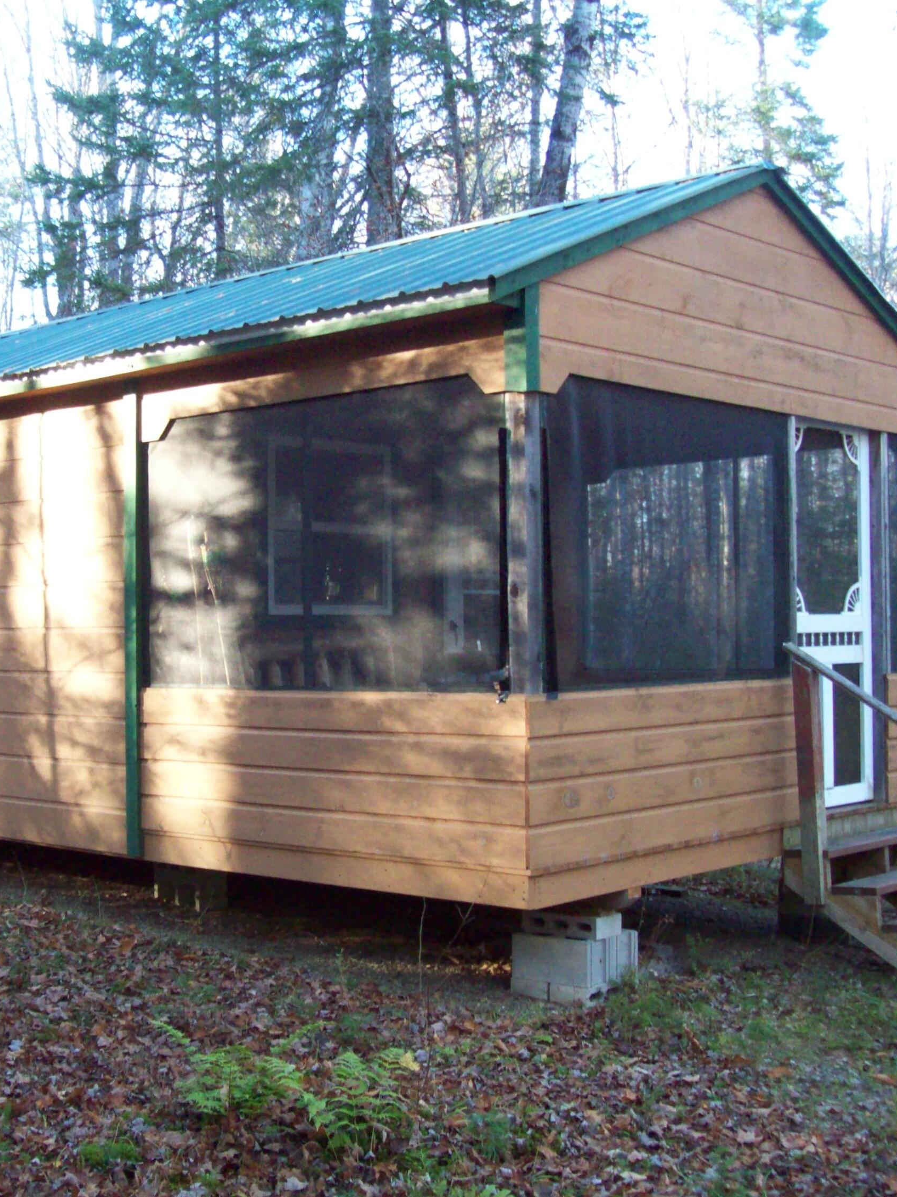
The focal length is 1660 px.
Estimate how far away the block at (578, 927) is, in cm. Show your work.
Edges: (521, 925), (622, 927)
Real size ≈ 44.3 cm
Apparent size = sqrt((622 - 521)^2 + (927 - 925)^2) = 101 px
Distance from the camera = focal length * real size / apparent size = 1660 * 44.3 / 101 = 728.1 cm
